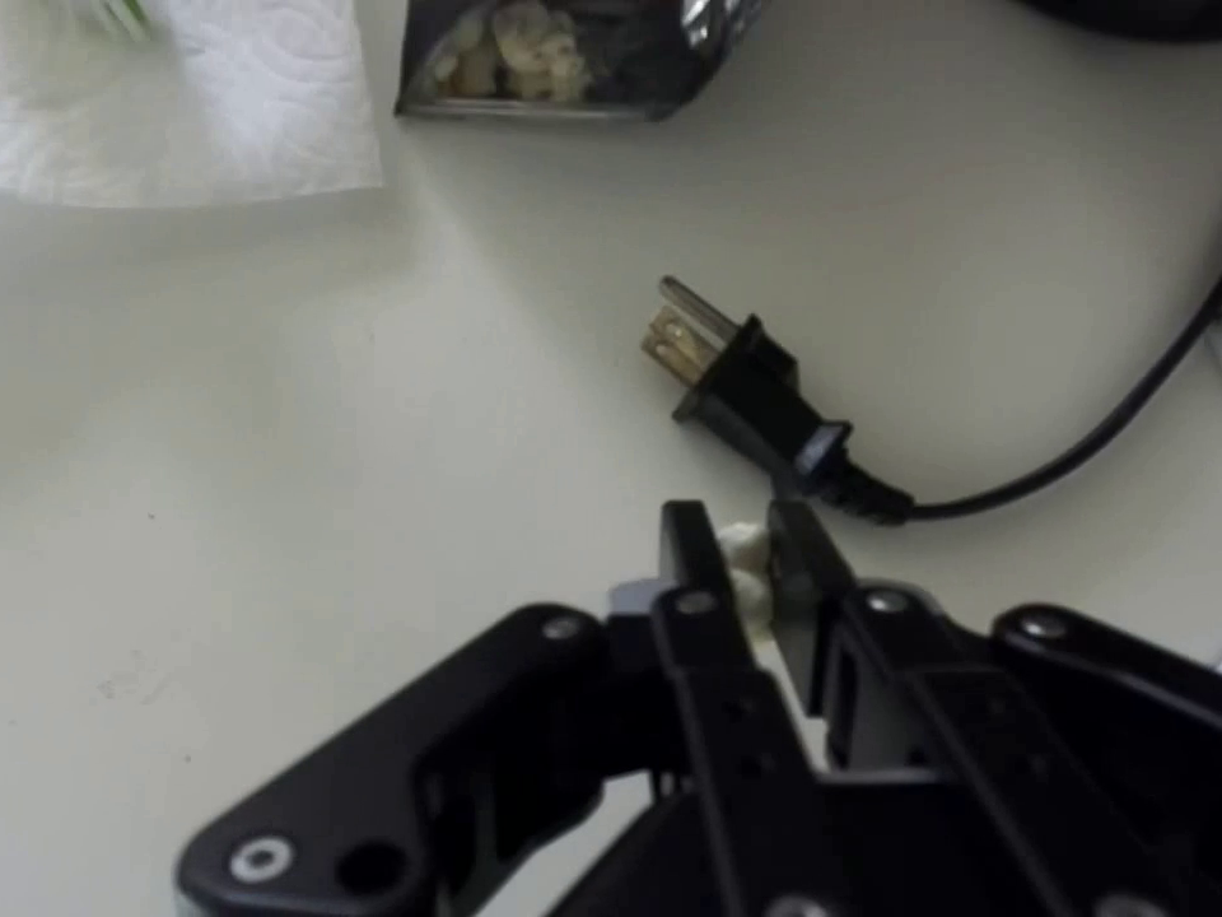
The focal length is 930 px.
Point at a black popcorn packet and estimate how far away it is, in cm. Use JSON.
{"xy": [509, 59], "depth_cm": 23.2}
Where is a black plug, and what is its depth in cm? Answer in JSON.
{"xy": [718, 354], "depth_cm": 20.8}
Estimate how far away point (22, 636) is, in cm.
22.1
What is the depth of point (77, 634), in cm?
22.1
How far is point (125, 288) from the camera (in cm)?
23.9
